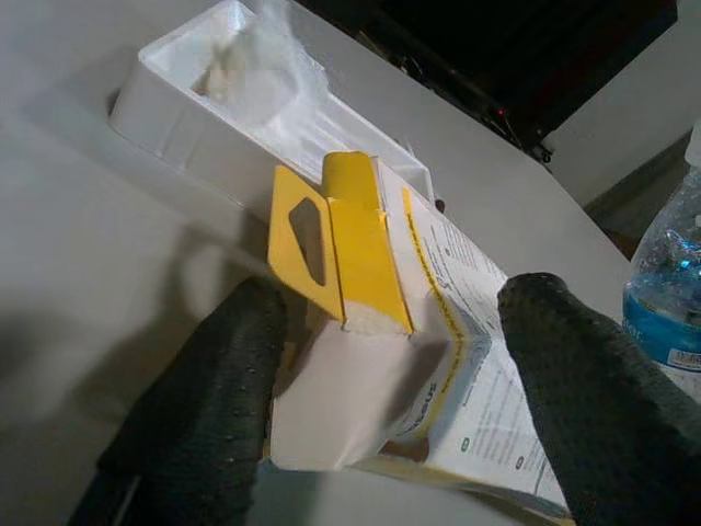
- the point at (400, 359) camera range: 0.103 meters
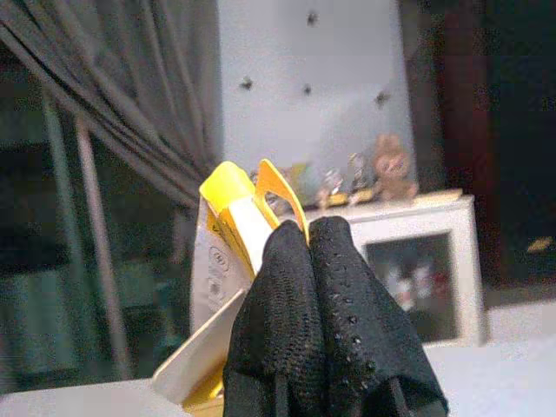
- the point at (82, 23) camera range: 1.123 meters
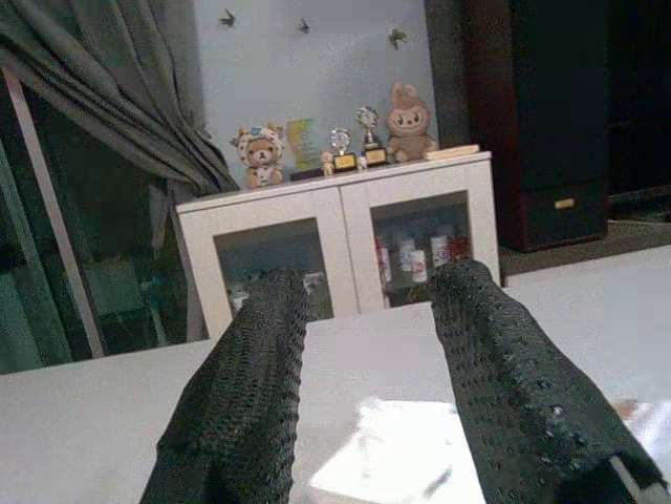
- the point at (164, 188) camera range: 1.277 meters
